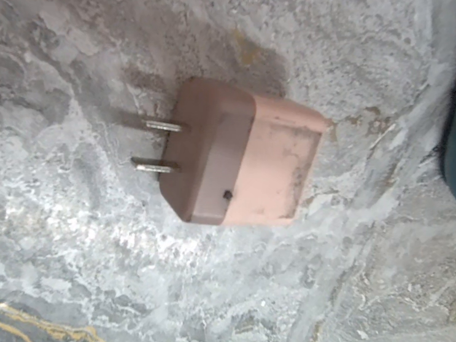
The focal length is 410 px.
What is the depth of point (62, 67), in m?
0.121
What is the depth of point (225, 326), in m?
0.189
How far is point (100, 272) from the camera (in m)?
0.152
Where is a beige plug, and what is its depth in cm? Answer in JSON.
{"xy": [232, 167], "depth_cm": 12.6}
